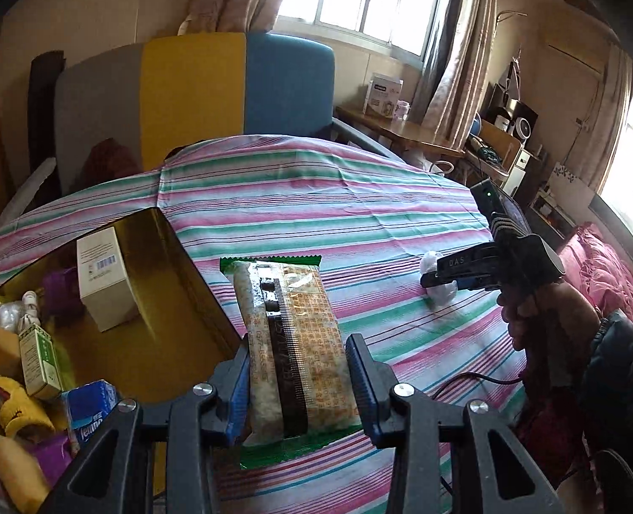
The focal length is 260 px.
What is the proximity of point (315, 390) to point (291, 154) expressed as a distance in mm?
458

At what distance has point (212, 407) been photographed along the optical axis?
0.068 m

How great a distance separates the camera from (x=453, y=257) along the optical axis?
0.237 metres

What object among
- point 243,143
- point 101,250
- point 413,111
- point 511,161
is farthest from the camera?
point 511,161

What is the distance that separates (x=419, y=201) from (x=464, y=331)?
336mm

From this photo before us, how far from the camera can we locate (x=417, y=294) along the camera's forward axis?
0.322 metres

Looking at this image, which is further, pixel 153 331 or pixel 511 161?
pixel 511 161

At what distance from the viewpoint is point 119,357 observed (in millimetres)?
176

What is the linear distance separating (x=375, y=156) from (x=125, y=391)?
667mm

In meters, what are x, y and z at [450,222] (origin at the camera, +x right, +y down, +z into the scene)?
(0.292, -0.078, 0.510)

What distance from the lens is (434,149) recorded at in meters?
1.014

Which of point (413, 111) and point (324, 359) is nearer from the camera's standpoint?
point (324, 359)

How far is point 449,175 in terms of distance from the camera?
167.1cm

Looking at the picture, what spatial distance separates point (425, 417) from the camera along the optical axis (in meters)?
0.061

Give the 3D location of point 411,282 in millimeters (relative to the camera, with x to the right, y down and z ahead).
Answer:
(130, 34, 338)

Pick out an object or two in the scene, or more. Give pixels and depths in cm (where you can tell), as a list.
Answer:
- striped tablecloth (308, 204): 42.9 cm
- open gold-lined box (185, 267)
- green-labelled small box (39, 363)
- green-edged cracker packet (293, 348): 10.8 cm
- white carton (105, 278): 17.2 cm
- blue tissue pack (90, 411)

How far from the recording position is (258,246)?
1.077ft

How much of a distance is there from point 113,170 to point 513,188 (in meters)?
2.773
